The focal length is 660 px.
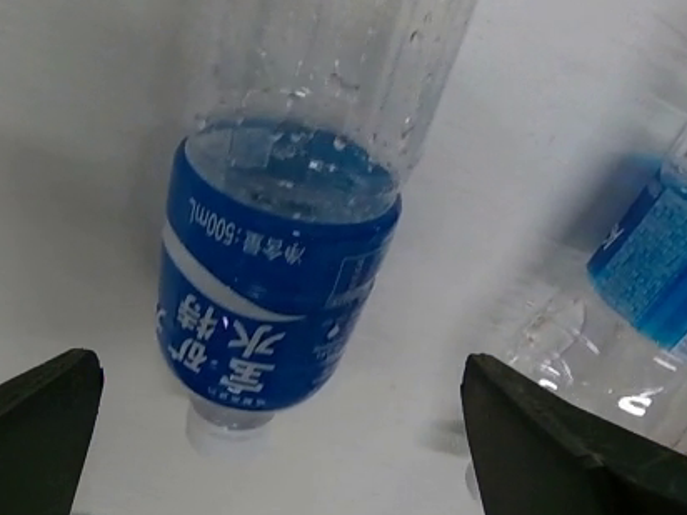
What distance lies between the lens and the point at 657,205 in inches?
8.24

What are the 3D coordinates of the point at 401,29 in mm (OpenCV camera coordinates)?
(17, -68, 199)

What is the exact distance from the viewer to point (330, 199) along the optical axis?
0.17 m

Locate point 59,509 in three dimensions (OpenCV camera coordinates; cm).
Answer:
(-5.5, 4.9, 12.0)

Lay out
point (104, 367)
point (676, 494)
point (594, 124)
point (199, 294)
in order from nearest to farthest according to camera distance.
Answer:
point (676, 494)
point (199, 294)
point (594, 124)
point (104, 367)

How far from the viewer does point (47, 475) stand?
0.12 metres

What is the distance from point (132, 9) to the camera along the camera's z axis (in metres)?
0.18

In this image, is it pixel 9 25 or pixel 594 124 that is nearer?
pixel 9 25

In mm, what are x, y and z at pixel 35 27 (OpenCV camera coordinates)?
(-87, -65, 182)

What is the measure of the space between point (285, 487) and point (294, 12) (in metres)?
0.22

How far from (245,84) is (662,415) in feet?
0.83

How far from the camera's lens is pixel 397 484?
320mm

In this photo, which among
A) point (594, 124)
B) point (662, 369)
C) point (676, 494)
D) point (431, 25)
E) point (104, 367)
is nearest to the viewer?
point (676, 494)

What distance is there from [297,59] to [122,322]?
0.384ft

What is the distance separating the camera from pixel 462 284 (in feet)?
0.84

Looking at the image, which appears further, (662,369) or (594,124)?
(662,369)

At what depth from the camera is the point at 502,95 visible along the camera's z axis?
0.22m

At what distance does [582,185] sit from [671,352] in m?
0.07

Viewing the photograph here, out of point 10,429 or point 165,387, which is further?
point 165,387

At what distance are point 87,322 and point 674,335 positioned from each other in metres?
0.20

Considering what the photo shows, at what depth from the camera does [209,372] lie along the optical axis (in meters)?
0.19

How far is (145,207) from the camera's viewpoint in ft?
0.71
